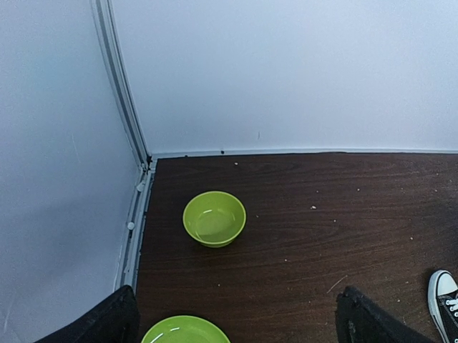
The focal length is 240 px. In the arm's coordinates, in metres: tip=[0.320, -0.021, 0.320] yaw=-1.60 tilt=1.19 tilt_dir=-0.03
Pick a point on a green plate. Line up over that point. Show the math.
Green plate: pixel (180, 329)
Where the gripper would land: below the picture
Gap right in the picture ≈ -0.091 m
Gap up in the picture ≈ 0.028 m
Picture right, in the arm's axes = (cos(yaw), sin(yaw)) = (cos(-1.60), sin(-1.60)) = (-0.029, -1.000)
Picture up, in the arm's axes = (-sin(yaw), cos(yaw)) = (1.000, -0.029)
Move = gap right * picture right + gap up * picture up = -0.091 * (-0.029, -1.000) + 0.028 * (1.000, -0.029) = (0.031, 0.090) m
Target = tip + move = (0.320, -0.021) + (0.031, 0.090) = (0.351, 0.069) m
Length of the move = sqrt(0.031^2 + 0.090^2) = 0.095 m
Lined up to begin with (within 0.02 m)? 0.095 >= 0.02, so no
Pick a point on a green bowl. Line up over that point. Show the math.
Green bowl: pixel (215, 214)
Where the gripper would land: below the picture
Gap right in the picture ≈ -0.044 m
Gap up in the picture ≈ 0.251 m
Picture right, in the arm's axes = (cos(yaw), sin(yaw)) = (cos(-1.60), sin(-1.60)) = (-0.029, -1.000)
Picture up, in the arm's axes = (-sin(yaw), cos(yaw)) = (1.000, -0.029)
Move = gap right * picture right + gap up * picture up = -0.044 * (-0.029, -1.000) + 0.251 * (1.000, -0.029) = (0.252, 0.037) m
Target = tip + move = (0.320, -0.021) + (0.252, 0.037) = (0.572, 0.016) m
Length of the move = sqrt(0.252^2 + 0.037^2) = 0.255 m
Lined up to begin with (within 0.02 m)? 0.255 >= 0.02, so no
